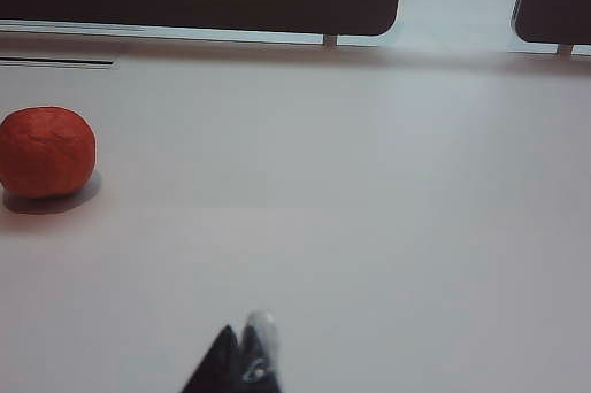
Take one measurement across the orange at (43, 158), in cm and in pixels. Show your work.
Actual size ≈ 6.9 cm
Opposite edges: (43, 107), (43, 197)
Size in the image = 197 - 107 = 90 px
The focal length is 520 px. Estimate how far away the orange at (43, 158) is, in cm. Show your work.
Depth = focal length * actual size / size in the image = 520 * 6.9 / 90 = 39.9 cm
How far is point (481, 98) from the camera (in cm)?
69.1
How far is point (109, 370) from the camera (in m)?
0.28
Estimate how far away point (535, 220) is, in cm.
44.1
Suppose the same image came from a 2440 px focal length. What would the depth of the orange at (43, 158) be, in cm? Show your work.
Depth = focal length * actual size / size in the image = 2440 * 6.9 / 90 = 187.1 cm
